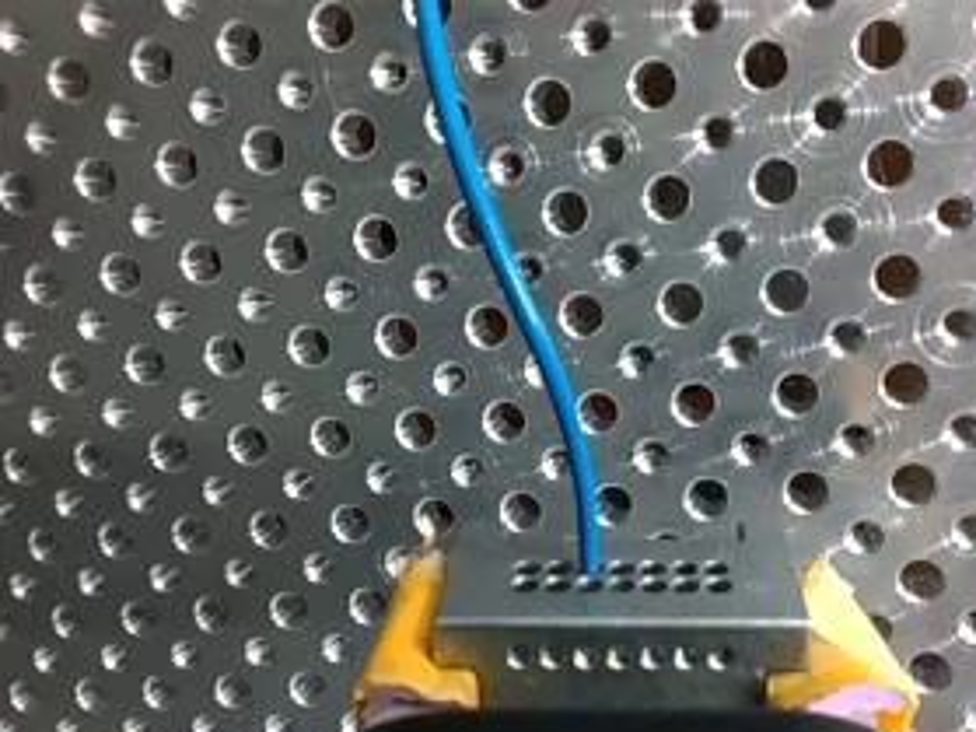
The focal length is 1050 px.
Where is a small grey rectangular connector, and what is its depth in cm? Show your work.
Position in the image: (655, 635)
Edges: (439, 616), (810, 630)
Span in the image = √((810 − 439)² + (630 − 616)²) = 371 px
Real span ≈ 4.3 cm
Depth = focal length × real span ÷ span in the image = 1050 × 4.3 ÷ 371 = 12.2 cm
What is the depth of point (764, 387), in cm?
20.5
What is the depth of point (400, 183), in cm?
20.9
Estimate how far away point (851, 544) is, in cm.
21.1
